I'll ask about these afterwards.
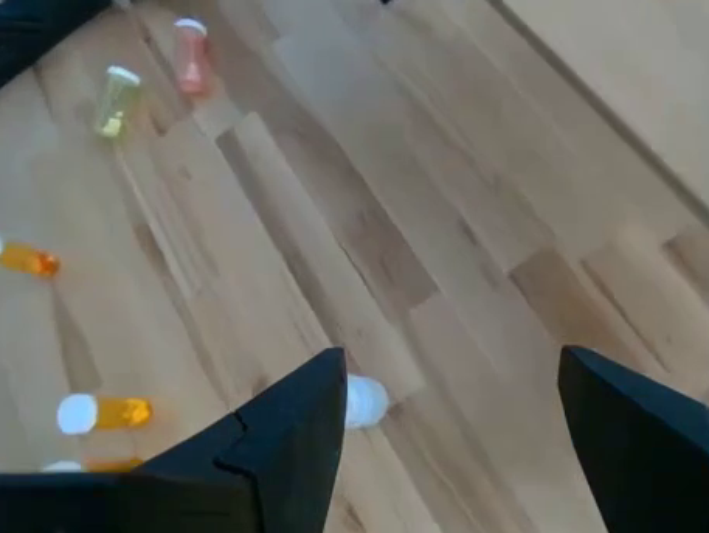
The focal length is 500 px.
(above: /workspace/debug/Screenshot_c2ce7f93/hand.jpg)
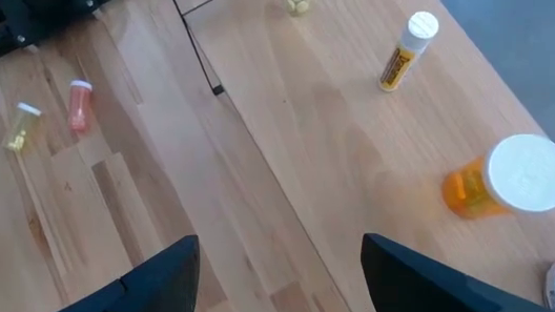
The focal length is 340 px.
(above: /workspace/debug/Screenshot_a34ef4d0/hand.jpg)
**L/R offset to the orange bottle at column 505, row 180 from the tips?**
Right 5.2 in.

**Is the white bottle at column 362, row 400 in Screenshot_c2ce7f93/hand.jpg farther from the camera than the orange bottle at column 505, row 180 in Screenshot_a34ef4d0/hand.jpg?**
Yes.

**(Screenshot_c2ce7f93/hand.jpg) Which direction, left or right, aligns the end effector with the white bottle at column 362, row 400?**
Left.

